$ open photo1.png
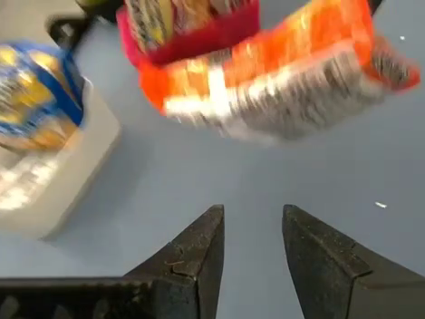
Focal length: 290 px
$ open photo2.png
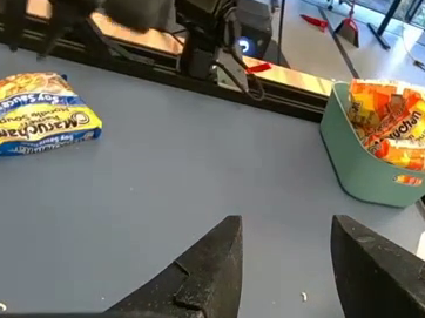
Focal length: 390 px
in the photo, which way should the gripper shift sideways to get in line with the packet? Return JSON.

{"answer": "left"}

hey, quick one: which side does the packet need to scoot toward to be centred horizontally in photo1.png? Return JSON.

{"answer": "right"}

